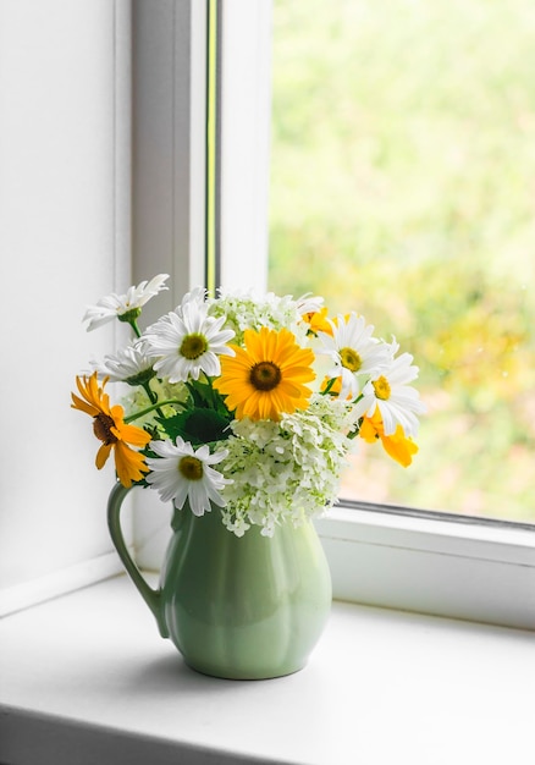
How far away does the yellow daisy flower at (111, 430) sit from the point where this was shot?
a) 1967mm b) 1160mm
b)
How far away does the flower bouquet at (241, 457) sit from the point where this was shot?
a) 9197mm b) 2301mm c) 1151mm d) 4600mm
c)
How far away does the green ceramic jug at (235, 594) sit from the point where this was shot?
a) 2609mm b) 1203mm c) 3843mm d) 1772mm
b)
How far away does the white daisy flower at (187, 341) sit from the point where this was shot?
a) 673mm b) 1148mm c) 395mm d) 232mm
b)
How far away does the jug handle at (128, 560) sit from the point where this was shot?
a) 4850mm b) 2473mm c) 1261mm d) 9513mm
c)
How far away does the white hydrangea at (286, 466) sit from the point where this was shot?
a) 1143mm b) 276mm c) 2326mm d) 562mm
a)
